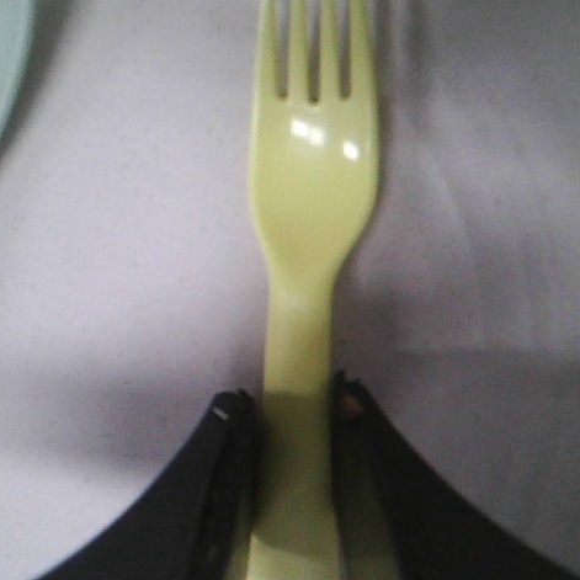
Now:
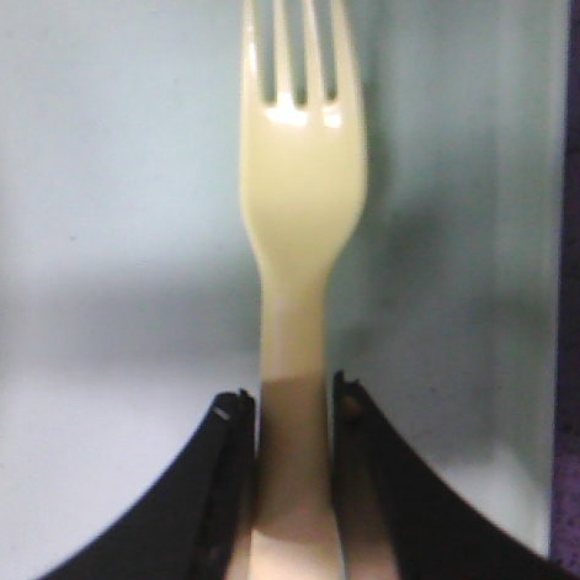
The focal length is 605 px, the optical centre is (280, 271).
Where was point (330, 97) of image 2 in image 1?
moved
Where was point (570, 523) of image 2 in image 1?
out of view
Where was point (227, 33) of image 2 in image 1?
out of view
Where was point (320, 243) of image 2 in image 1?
moved
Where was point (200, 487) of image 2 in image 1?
on the gripper
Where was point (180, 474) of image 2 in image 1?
on the gripper
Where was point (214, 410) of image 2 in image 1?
on the gripper
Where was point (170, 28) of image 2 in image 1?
out of view
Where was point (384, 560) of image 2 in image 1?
on the gripper
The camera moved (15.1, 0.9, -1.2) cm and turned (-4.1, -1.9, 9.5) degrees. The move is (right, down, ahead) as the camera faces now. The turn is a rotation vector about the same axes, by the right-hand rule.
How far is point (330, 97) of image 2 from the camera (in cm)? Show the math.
Match in image 1: it moved, so can't triangulate
Depth by eye: about 11.8 cm
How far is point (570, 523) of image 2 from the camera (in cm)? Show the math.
Match in image 1: out of view, so can't triangulate
Depth by eye: about 14.9 cm
